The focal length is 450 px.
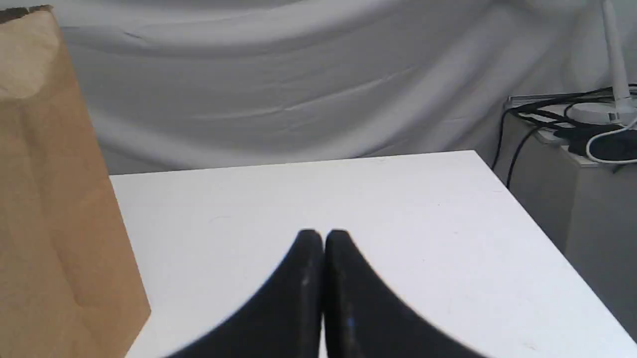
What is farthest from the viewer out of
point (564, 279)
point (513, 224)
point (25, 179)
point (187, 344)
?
point (513, 224)

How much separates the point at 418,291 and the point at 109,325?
10.47 inches

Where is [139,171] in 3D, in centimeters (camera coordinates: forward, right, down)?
(129.5, -52.2, 5.0)

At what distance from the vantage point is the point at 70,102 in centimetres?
31.2

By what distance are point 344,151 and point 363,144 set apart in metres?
0.059

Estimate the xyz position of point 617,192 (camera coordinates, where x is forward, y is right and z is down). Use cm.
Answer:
(96.1, 62.0, 8.1)

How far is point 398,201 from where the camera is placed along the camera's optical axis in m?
0.580

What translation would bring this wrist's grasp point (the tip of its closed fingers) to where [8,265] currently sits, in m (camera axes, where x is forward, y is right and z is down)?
(0.142, -0.181, 0.034)

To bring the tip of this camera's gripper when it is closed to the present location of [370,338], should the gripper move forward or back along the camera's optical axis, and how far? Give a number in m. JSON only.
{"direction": "back", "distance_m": 0.055}

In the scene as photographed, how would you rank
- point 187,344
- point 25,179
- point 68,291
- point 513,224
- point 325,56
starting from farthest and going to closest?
point 325,56, point 513,224, point 187,344, point 68,291, point 25,179

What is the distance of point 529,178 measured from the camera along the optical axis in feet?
3.859

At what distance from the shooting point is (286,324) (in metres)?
0.070

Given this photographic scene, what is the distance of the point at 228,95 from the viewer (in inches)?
46.97

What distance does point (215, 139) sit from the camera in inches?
50.06

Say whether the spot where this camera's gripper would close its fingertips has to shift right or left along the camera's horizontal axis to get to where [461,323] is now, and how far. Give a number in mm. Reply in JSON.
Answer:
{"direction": "right", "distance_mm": 118}

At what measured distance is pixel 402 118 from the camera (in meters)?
1.288

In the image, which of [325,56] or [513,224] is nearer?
[513,224]

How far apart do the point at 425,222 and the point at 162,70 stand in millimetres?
845

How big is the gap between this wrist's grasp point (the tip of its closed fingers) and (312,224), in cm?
42.6

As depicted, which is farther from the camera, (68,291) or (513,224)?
(513,224)

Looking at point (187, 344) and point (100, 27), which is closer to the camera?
point (187, 344)

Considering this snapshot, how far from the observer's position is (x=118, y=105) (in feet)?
3.869

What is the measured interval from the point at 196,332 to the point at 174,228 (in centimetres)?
18.7

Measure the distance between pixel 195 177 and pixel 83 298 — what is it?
36.8 centimetres

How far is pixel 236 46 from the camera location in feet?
3.657

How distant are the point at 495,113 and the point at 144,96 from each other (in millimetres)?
976

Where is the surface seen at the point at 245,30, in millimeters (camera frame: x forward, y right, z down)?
(1096, -187, -300)
